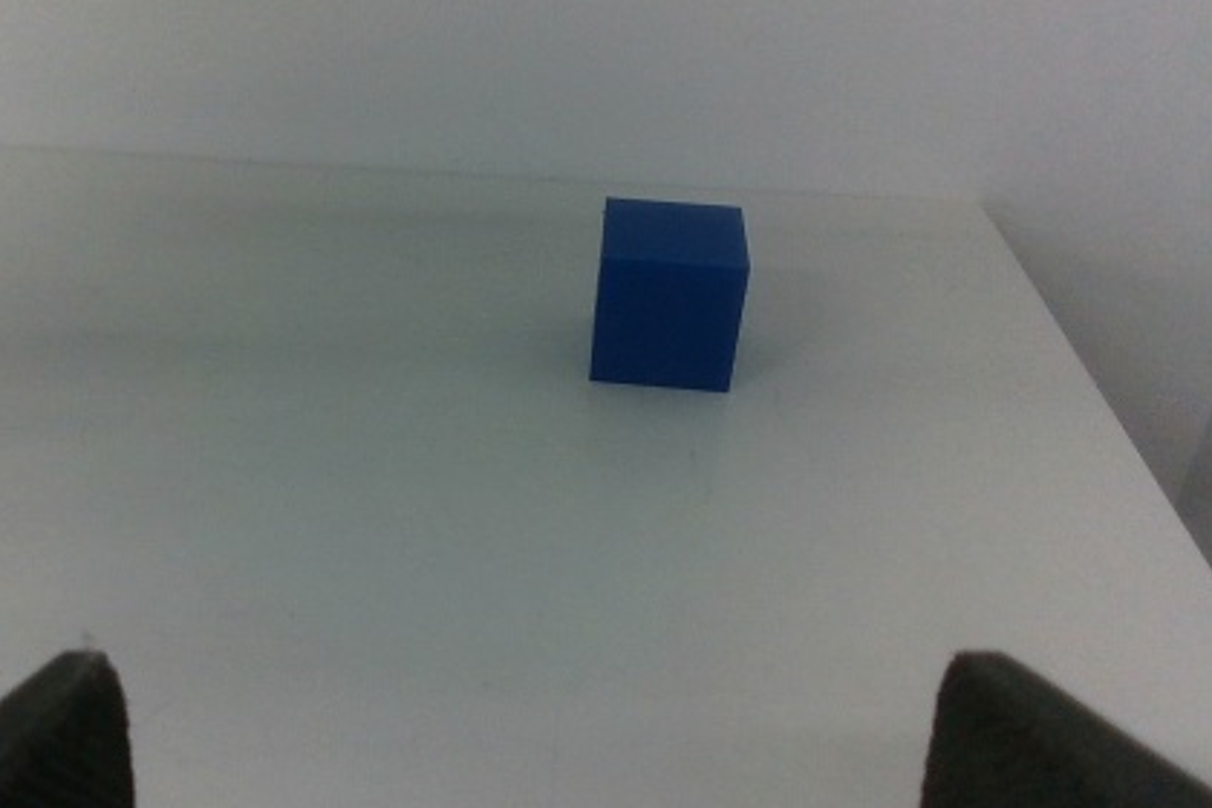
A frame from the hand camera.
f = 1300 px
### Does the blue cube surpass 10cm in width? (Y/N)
N

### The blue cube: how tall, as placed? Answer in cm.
~5.8cm

